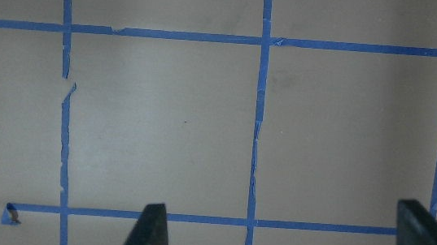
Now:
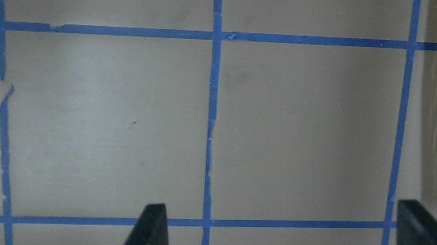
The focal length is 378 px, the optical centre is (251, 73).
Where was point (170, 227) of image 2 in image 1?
[215, 225]
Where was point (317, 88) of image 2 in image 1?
[361, 94]
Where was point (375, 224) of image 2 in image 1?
hidden
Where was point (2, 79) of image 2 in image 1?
[66, 77]
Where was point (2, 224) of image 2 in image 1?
[58, 214]
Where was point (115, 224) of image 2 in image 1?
hidden
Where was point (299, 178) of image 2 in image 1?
[342, 182]
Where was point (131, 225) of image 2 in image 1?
[177, 222]
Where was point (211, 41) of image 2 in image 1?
[259, 46]
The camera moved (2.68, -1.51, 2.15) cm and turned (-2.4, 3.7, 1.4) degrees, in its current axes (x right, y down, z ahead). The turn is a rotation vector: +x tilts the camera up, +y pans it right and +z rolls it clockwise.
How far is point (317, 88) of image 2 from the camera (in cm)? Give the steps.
Match in image 1: (361, 94)
Lens distortion: small
Corrected for the turn = (361, 94) rotated by (2.4, -3.7, -1.4) degrees = (335, 76)
Shift in x = 335 - 317 = 18 px
Pixels from centre = 335 - 251 = 84 px
Depth = (focal length × move right - pixels from centre × move ahead) / shift = (378 × 2.68 - 84 × 2.15) / 18 = (1013.04 - 180.6) / 18 = 832.44 / 18 = 46.2 cm
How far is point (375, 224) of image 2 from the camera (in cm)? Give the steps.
Match in image 1: hidden, so can't triangulate
Estimated depth ≈ 50.1 cm
